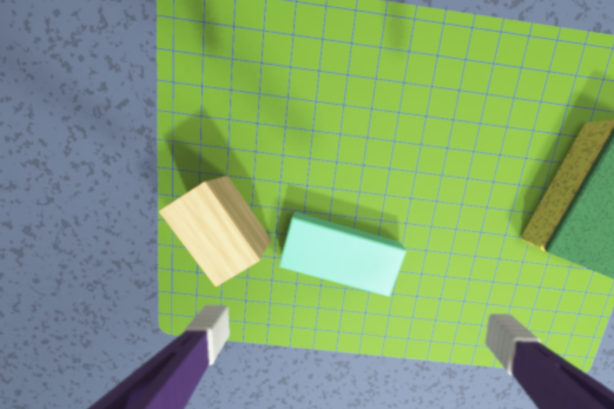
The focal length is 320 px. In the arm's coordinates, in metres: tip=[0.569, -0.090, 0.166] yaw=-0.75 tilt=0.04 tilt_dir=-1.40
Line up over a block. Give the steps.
Block: pixel (342, 254)
Spot straight below the gripper: (342, 246)
Offset right in the image: about 0.000 m
Offset up in the image: about -0.006 m
Image right, in the arm's axes = (cos(yaw), sin(yaw)) = (cos(-0.75), sin(-0.75)) = (0.732, -0.682)
Image up, in the arm's axes = (-sin(yaw), cos(yaw)) = (0.682, 0.732)
Move = offset right * image right + offset up * image up = 0.000 * (0.732, -0.682) + (-0.006) * (0.682, 0.732) = (-0.004, -0.004) m
New position = tip + move = (0.569, -0.090) + (-0.004, -0.004) = (0.565, -0.094) m
Length of the move = sqrt((-0.004)^2 + (-0.004)^2) = 0.006 m
Lined up to begin with (within 0.02 m)? 0.006 < 0.02, so yes
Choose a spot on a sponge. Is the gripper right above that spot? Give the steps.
Sponge: pixel (602, 198)
Spot straight below the gripper: (342, 246)
Offset right in the image: about 0.156 m
Offset up in the image: about 0.037 m
Image right, in the arm's axes = (cos(yaw), sin(yaw)) = (cos(-0.75), sin(-0.75)) = (0.732, -0.682)
Image up, in the arm's axes = (-sin(yaw), cos(yaw)) = (0.682, 0.732)
Move = offset right * image right + offset up * image up = 0.156 * (0.732, -0.682) + 0.037 * (0.682, 0.732) = (0.139, -0.079) m
New position = tip + move = (0.569, -0.090) + (0.139, -0.079) = (0.708, -0.169) m
Length of the move = sqrt(0.139^2 + (-0.079)^2) = 0.160 m
Lined up (within 0.02 m)? 0.160 >= 0.02, so no
